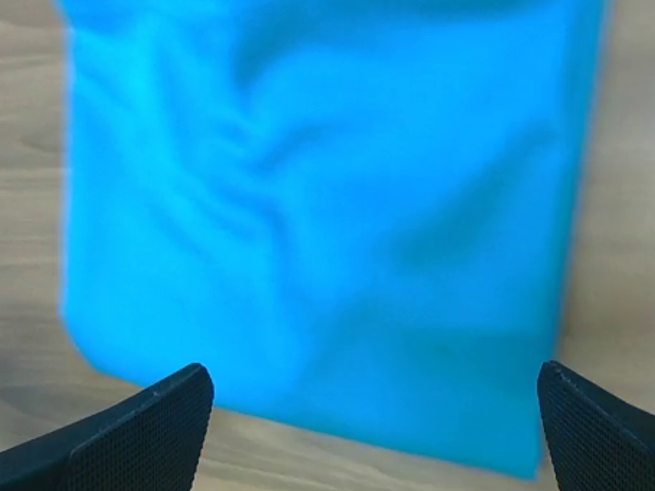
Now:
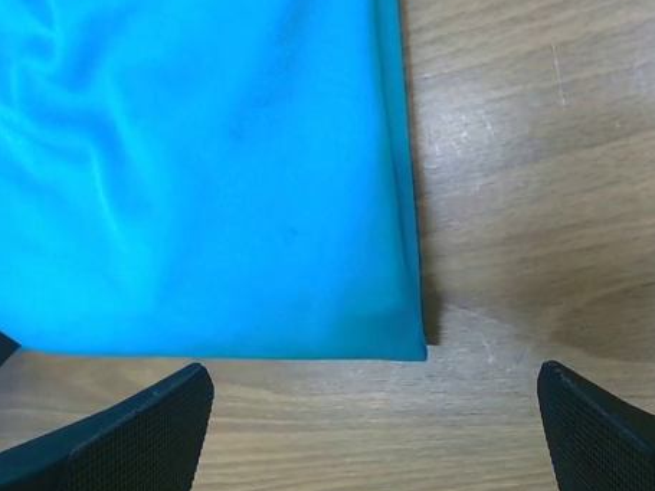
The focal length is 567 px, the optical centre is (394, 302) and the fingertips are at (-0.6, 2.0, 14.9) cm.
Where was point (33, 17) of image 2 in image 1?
[231, 109]
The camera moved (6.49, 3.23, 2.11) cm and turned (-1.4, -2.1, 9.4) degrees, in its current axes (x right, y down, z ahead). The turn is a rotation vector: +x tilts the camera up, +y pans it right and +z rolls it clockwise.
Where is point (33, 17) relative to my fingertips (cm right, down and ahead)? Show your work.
In image 1: (231, 109)
Lens distortion: small
Without the rotation = (231, 109) rotated by (1.4, 2.1, -9.4) degrees = (222, 123)
Shift in x = 222 - 33 = 189 px
Pixels from centre = 222 - 394 = -172 px
Depth = (focal length · move right - pixels from centre · move ahead) / shift = (567 · 6.49 - (-172) · 2.11) / 189 = (3679.83 - (-362.92)) / 189 = 4042.75 / 189 = 21.4 cm
Right of the camera ≈ -13.8 cm
Down from the camera ≈ -10.9 cm
Offset = (right, down, depth) - fingertips = (-13.8, -10.9, 21.4) - (-0.6, 2.0, 14.9) = (-13.2, -12.9, 6.5) cm
Would the fingertips close on that exact spot? no
